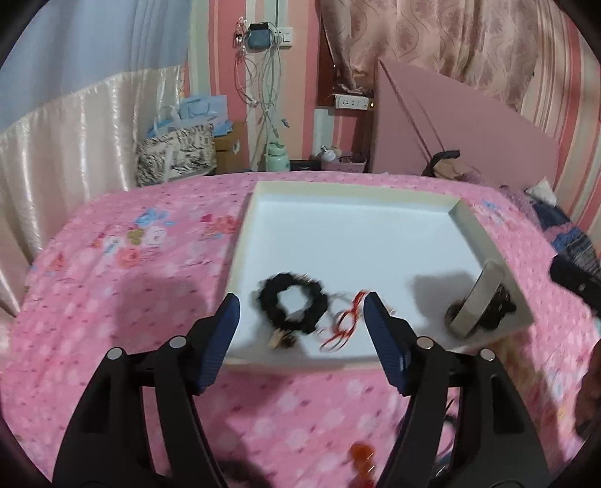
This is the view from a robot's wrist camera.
> If one arm comes in from the left edge of the photo and another from the right, which arm is nearer to the white tray at (416,248), right or left?
Right.
> If the white tray at (416,248) is the target, which direction of camera turn would worsen the aim, right or left?
Left.
